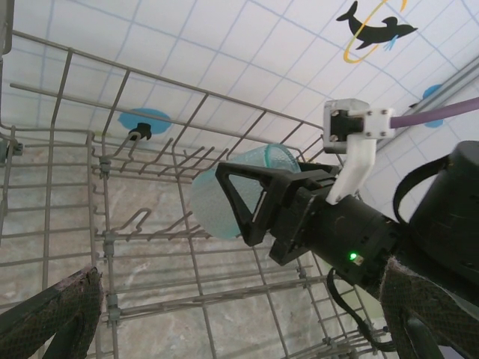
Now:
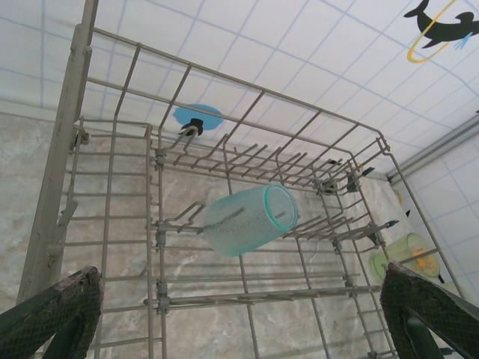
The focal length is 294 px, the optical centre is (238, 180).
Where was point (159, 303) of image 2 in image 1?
[109, 315]
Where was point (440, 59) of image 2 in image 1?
[373, 59]
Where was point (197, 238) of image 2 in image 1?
[149, 244]
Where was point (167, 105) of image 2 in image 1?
[109, 110]
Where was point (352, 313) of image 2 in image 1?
[308, 303]
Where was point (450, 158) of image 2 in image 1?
[390, 149]
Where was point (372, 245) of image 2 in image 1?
hidden
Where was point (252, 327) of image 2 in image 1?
[209, 329]
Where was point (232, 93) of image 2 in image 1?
[178, 96]
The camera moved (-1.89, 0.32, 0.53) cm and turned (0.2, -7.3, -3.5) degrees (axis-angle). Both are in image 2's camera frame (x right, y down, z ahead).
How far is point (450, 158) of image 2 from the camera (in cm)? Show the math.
Match in image 1: (390, 149)
Lens distortion: small
Corrected for the turn = (390, 149) rotated by (-0.2, 7.3, 3.5) degrees = (443, 159)
Shift in x = 443 - 450 = -7 px, too small to triangulate
Estimated depth ≈ 75.1 cm
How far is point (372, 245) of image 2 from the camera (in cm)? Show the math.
Match in image 1: hidden, so can't triangulate
Estimated depth ≈ 61.2 cm
